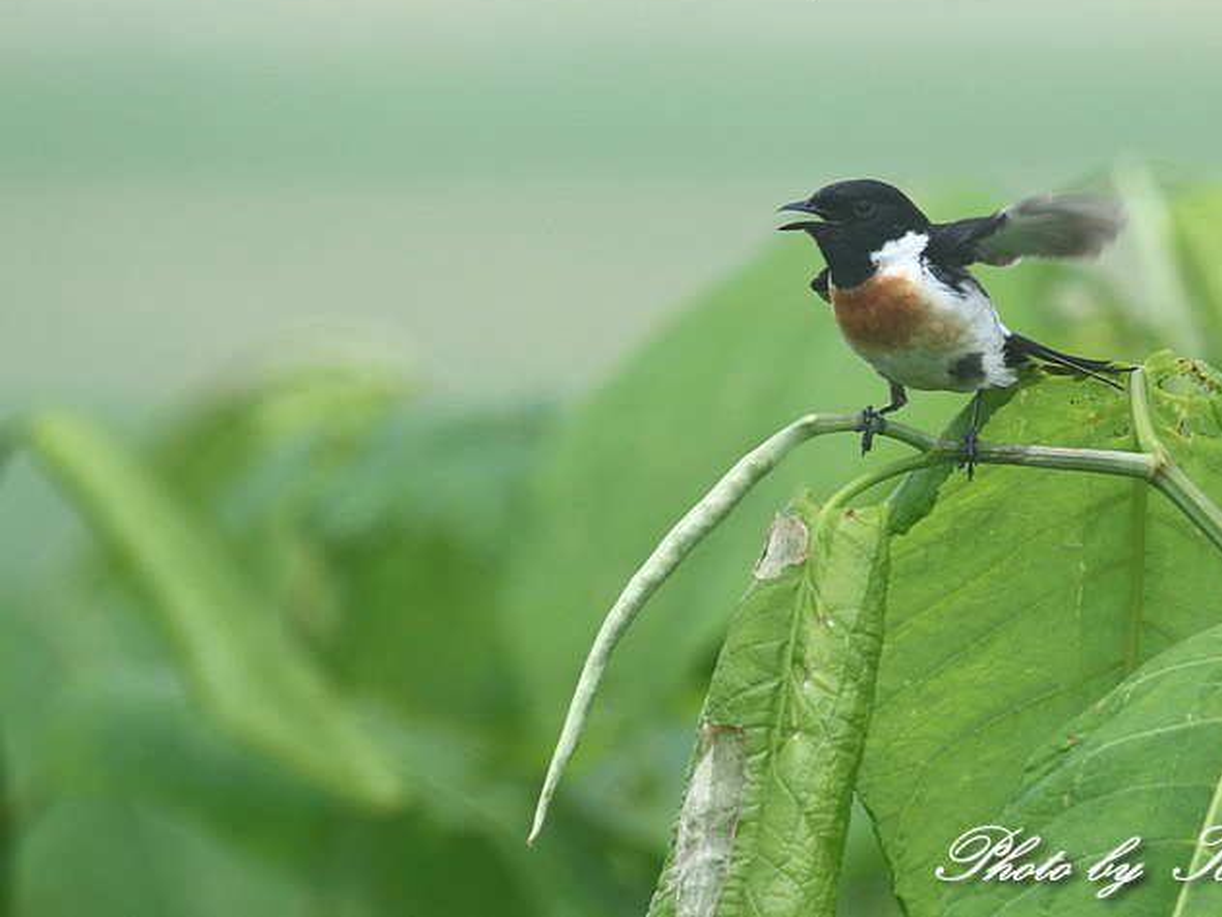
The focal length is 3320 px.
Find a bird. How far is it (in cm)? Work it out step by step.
Location: (938, 291)
Endpoints: (814, 279), (1128, 368)
Apparent span = √((1128 − 814)² + (368 − 279)²) = 326 px
Physical span ≈ 10.5 cm
Distance from the camera = focal length × physical span / apparent span = 3320 × 10.5 / 326 = 106.9 cm
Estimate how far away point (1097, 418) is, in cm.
109.6
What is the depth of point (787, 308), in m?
1.580
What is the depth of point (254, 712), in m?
1.592
